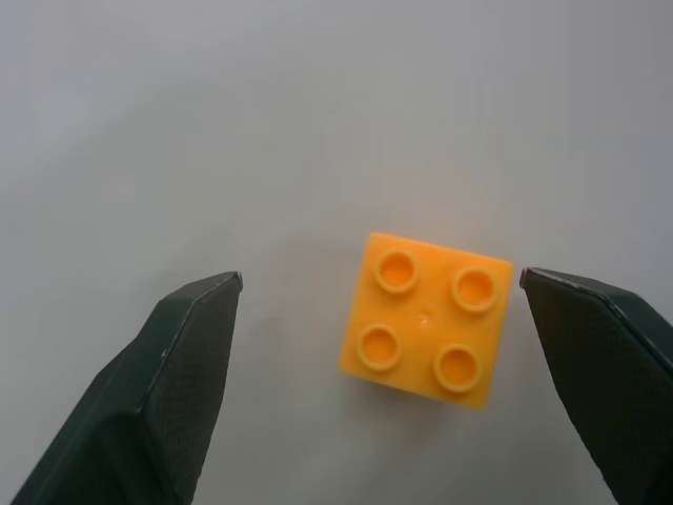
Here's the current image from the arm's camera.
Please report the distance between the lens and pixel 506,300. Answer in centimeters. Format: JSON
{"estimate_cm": 9.3}
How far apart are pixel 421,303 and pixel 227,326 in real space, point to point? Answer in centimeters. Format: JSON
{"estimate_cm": 4.4}
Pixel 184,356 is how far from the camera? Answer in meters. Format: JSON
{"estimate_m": 0.067}
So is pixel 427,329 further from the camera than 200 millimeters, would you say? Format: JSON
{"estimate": false}
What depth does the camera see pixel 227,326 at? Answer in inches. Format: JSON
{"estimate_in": 3.6}
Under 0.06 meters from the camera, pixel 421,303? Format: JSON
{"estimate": false}
